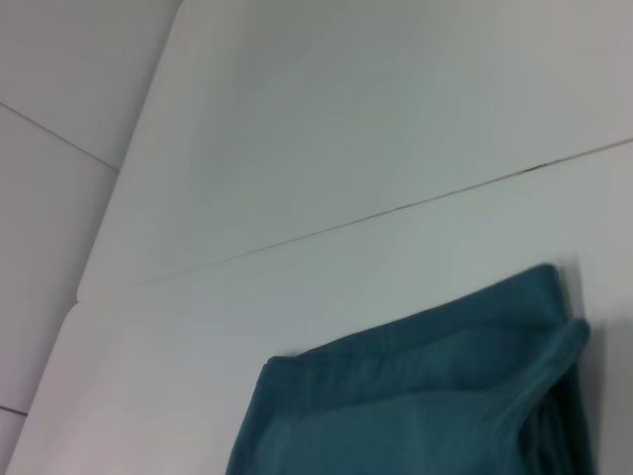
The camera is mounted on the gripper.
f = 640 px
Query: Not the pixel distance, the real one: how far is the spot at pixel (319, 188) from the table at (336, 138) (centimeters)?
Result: 5.4 cm.
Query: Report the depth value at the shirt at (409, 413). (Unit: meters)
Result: 0.376 m.
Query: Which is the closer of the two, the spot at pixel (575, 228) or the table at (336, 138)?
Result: The spot at pixel (575, 228).
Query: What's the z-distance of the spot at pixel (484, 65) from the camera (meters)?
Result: 0.509 m.
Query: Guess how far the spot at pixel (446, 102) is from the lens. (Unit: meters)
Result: 0.523 m.
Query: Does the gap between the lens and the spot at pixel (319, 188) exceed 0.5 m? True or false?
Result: True.
